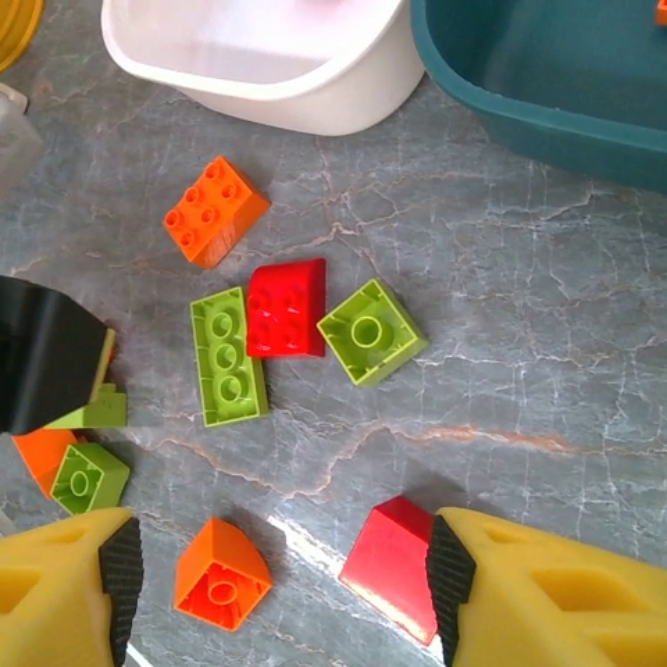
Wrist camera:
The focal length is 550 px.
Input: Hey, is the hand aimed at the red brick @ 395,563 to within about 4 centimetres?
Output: no
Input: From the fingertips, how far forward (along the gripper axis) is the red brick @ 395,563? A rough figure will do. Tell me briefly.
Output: About 7 centimetres.
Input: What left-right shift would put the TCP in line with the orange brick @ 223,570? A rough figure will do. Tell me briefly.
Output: Something like 3 centimetres left.
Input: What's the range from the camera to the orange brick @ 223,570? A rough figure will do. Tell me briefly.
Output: Depth: 24 centimetres.
